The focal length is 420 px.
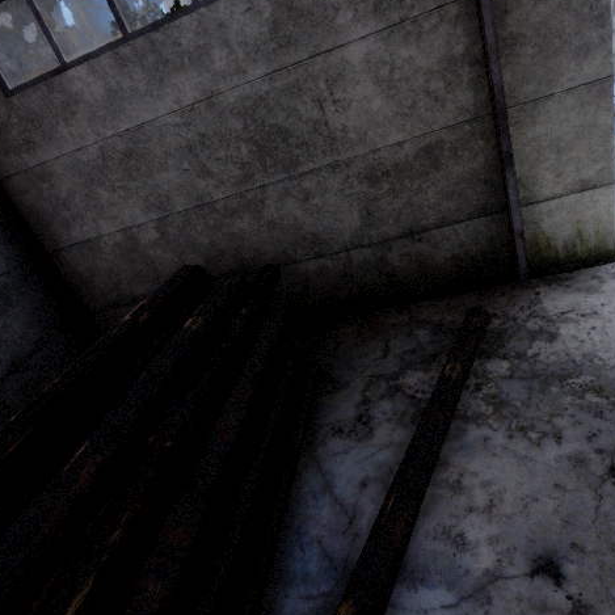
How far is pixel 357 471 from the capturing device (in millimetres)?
4336

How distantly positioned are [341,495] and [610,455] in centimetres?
243

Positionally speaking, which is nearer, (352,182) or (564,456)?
(564,456)

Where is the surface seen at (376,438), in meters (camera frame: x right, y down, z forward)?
(0.78, 1.43, 4.61)

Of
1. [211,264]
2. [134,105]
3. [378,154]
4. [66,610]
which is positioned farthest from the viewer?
[211,264]

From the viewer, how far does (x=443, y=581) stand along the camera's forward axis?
316 cm

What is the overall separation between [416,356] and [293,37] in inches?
174

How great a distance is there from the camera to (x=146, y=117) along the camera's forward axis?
618cm

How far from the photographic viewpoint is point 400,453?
432 cm

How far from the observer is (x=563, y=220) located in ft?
18.5

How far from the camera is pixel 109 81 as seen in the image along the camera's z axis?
238 inches

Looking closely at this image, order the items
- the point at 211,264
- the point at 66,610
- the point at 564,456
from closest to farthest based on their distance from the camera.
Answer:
1. the point at 66,610
2. the point at 564,456
3. the point at 211,264

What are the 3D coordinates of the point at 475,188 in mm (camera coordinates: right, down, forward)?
(2365, -1677, 5666)

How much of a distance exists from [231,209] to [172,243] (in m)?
1.28

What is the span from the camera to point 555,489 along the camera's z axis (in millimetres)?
3405

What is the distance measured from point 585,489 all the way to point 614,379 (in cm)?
139

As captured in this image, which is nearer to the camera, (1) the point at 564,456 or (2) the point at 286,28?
(1) the point at 564,456

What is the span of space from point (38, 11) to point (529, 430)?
7.98 m

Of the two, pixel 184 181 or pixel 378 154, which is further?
pixel 184 181

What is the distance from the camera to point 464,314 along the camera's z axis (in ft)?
19.7

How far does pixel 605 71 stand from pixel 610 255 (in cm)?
245

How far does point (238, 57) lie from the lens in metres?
5.50

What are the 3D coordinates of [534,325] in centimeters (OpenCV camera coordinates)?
(295, 23, 524)
